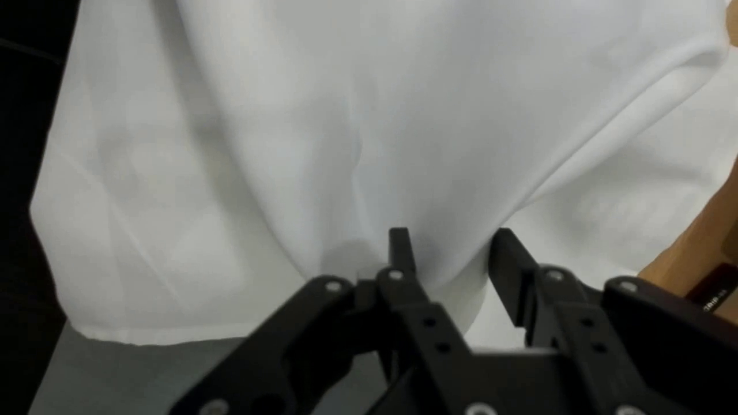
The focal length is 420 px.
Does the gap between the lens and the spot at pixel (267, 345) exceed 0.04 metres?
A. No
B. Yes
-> B
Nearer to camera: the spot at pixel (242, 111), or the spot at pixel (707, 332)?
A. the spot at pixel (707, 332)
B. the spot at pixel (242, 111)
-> A
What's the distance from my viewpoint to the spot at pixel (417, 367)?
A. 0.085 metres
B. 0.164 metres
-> A
